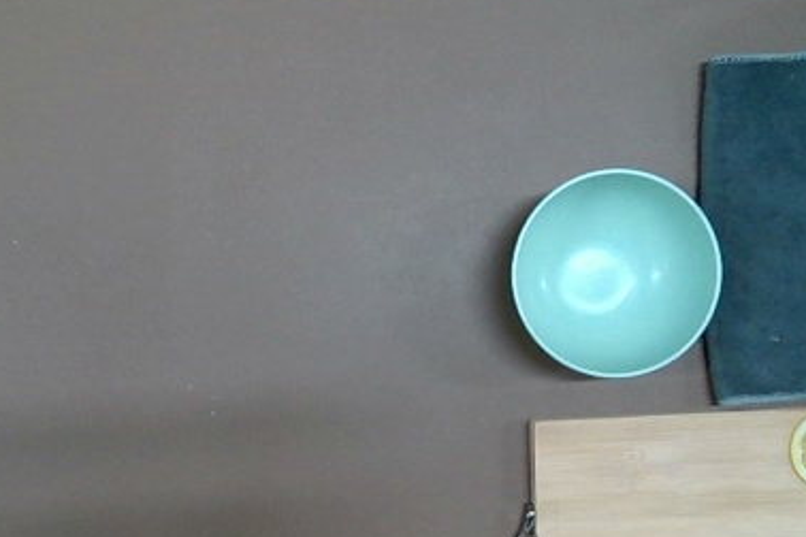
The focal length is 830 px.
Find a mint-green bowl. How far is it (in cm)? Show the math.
Pixel: (615, 256)
Endpoints: (512, 272), (721, 272)
Span in pixels = 721 - 512 = 209 px
Actual span ≈ 13.1 cm
Distance from the camera = focal length · actual span / span in pixels = 830 · 13.1 / 209 = 52.0 cm
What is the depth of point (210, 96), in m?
0.58
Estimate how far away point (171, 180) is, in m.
0.58
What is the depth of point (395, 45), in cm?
57.4
